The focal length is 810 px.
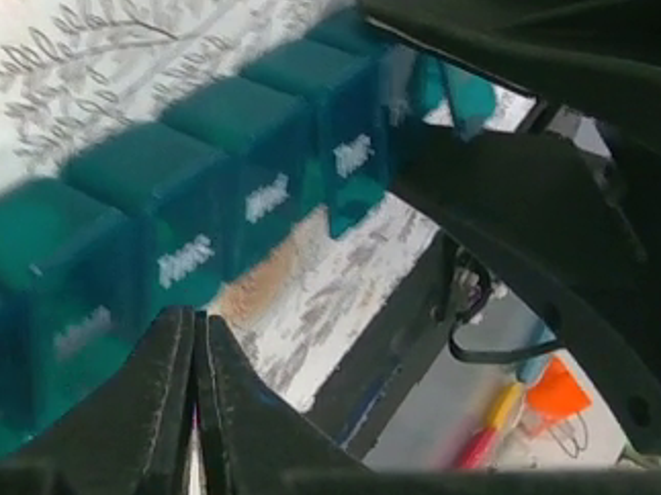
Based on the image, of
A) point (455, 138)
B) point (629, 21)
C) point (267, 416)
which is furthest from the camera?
point (455, 138)

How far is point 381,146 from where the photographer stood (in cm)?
21.6

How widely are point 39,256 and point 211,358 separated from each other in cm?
3.6

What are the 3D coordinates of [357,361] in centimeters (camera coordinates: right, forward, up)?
(1.1, 37.7, -5.2)

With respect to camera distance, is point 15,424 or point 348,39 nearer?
point 15,424

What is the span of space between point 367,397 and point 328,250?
152 mm

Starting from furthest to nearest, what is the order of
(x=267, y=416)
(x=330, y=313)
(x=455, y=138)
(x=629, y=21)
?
(x=330, y=313) > (x=455, y=138) > (x=629, y=21) > (x=267, y=416)

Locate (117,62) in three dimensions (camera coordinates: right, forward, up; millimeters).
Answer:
(-41, 151, 36)

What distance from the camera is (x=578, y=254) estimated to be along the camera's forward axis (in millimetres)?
222

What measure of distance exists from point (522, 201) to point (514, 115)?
0.687 feet

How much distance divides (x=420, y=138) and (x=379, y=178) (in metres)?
0.026

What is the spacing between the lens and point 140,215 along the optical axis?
5.55 inches

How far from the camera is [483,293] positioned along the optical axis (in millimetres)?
526

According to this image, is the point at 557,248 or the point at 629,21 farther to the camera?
the point at 557,248

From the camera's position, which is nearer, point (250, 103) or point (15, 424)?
point (15, 424)

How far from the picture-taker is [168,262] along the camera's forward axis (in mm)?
153

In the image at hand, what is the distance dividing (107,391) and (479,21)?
14.0 centimetres

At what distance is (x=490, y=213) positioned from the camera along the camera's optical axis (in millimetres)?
227

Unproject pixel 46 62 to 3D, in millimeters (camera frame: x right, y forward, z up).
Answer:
(-50, 135, 33)

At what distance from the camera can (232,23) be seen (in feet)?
0.591

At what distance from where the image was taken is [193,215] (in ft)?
0.508

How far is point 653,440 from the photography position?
203 millimetres

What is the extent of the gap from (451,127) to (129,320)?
0.135 metres
